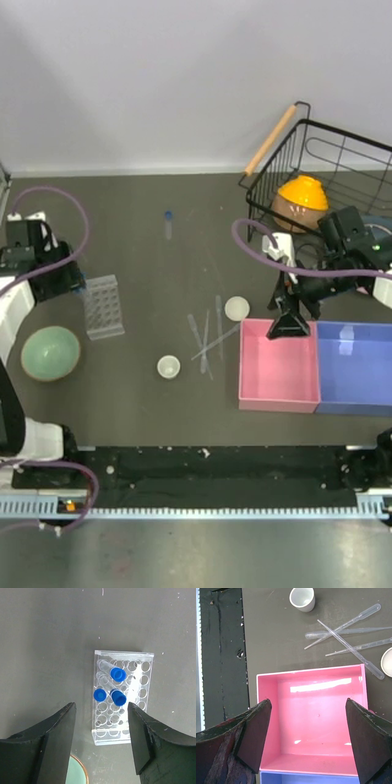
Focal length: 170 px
1. How far ahead, along the approach direction, is the pipettes at (355, 630) from the gripper fingers?
A: 7 inches
B: 21 inches
C: 12 inches
A
2. fingertips to the pink tray at (304, 723) under 5 inches?
A: No
B: Yes
A
3. Should the TCP slide left or right to align with the pipettes at (355, 630)?
A: left
B: right
B
